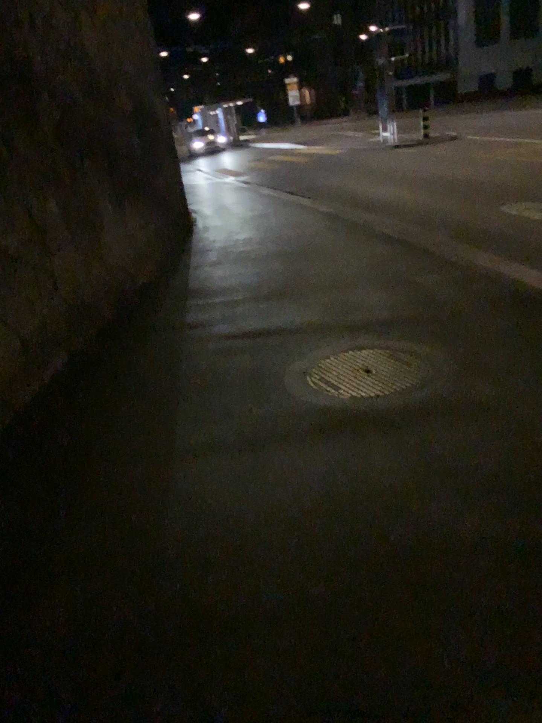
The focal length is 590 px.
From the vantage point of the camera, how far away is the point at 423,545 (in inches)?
80.8

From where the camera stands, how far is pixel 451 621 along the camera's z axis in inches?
68.7

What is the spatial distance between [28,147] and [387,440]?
3089mm

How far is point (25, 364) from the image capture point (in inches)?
144

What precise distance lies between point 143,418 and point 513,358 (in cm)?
216

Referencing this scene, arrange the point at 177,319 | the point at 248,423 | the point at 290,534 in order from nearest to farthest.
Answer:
1. the point at 290,534
2. the point at 248,423
3. the point at 177,319

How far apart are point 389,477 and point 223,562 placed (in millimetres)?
791

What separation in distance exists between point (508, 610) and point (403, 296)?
3250mm

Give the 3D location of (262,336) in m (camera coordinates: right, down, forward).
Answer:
(-0.05, -0.13, 4.26)

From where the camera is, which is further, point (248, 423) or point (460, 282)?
point (460, 282)

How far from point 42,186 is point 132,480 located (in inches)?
98.5

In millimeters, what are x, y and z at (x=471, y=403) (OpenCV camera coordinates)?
(1020, 254, 2992)

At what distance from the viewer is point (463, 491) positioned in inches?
91.0

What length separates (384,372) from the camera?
3.46 meters

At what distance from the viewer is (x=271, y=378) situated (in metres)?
3.56

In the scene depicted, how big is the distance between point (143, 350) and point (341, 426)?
187 cm

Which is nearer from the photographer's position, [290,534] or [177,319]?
[290,534]

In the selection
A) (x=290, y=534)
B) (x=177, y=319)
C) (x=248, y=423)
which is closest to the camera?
(x=290, y=534)

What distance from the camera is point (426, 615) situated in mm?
1775

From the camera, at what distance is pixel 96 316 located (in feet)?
15.6

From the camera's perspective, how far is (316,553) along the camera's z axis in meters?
2.08

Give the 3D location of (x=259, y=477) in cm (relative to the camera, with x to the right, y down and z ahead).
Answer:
(-4, 54, 257)
